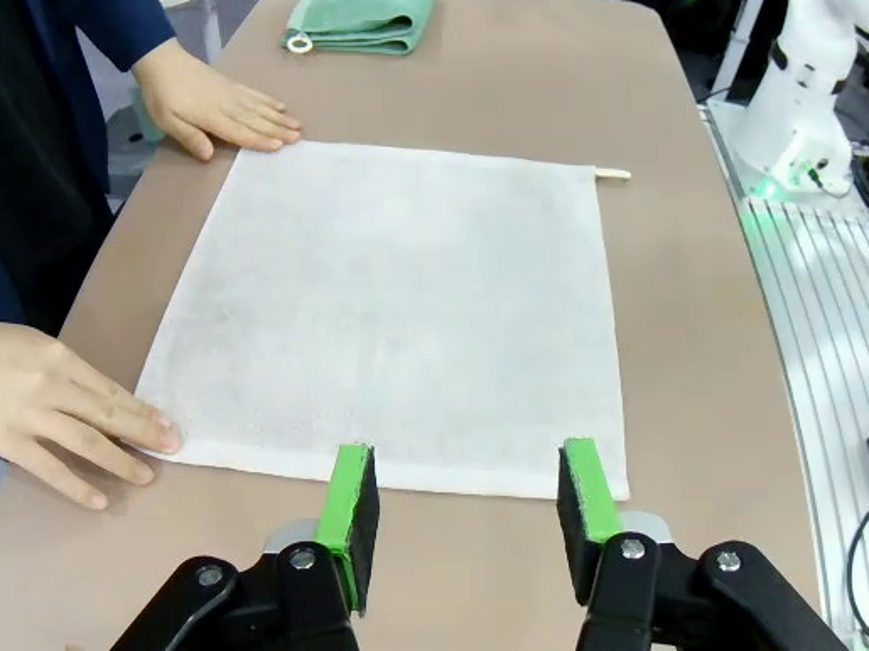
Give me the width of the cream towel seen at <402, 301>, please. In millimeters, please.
358mm.

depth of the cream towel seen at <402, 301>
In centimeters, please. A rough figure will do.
48cm.

